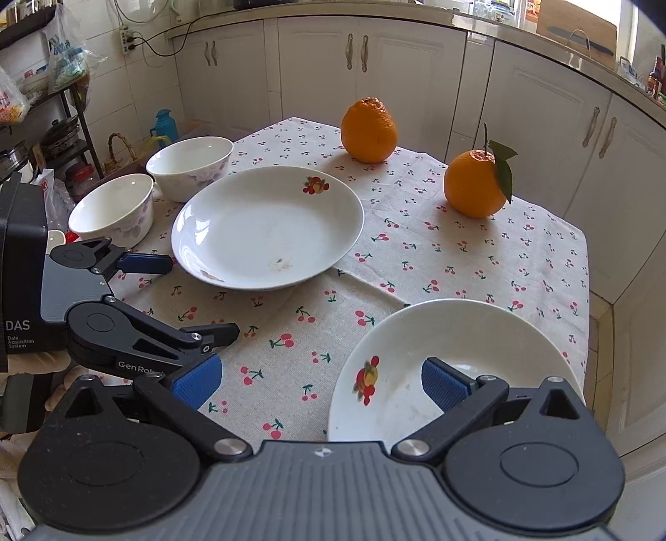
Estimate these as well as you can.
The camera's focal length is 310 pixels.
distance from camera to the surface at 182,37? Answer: 117.1 cm
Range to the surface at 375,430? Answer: 17.7 cm
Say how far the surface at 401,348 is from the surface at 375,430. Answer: 5.9 cm
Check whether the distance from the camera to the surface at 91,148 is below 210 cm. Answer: Yes
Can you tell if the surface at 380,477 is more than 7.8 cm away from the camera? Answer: No
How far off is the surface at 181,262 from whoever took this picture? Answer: 23.8 cm
